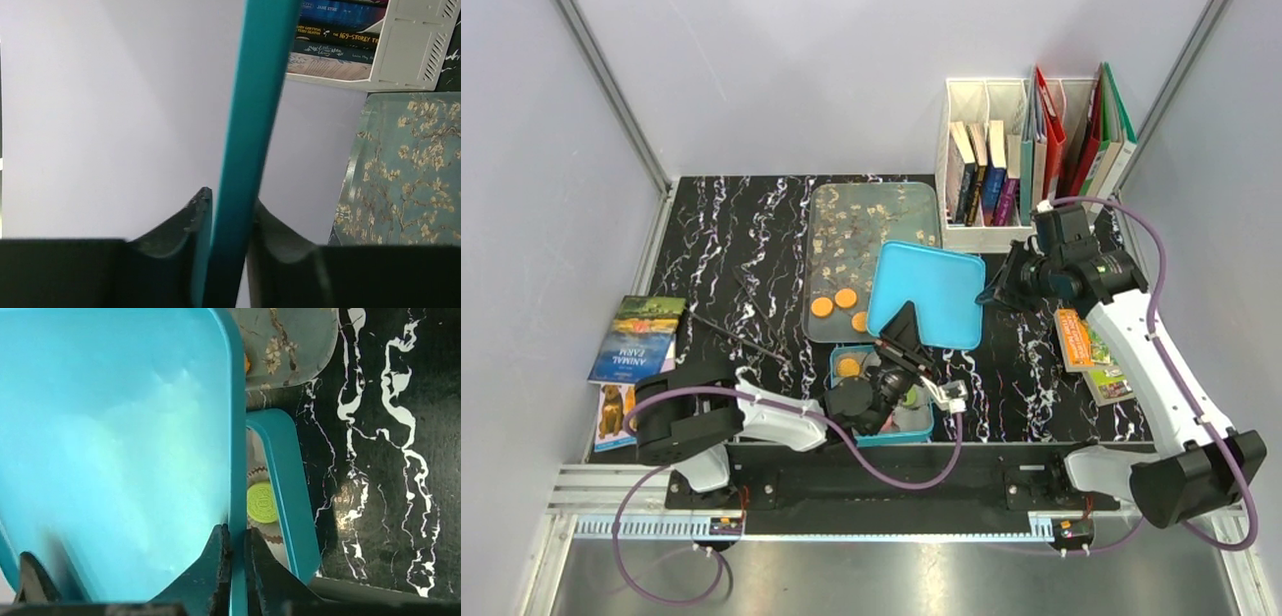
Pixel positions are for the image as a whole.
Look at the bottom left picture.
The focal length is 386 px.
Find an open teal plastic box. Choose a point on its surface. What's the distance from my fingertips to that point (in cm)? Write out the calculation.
Where the fingertips would meet: at (239, 531), depth ≈ 14.9 cm
Open teal plastic box: at (294, 492), depth ≈ 36.1 cm
Forward = object depth - fingertip depth = 36.1 - 14.9 = 21.2 cm
Right of the fingertips ≈ 4.9 cm
Down from the fingertips ≈ -0.9 cm
Total distance = √(forward² + right² + down²) = √(21.2² + 4.9² + (-0.9)²) = 21.8 cm
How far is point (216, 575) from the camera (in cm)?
9.4
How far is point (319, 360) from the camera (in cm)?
32.2
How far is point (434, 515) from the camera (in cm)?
32.9
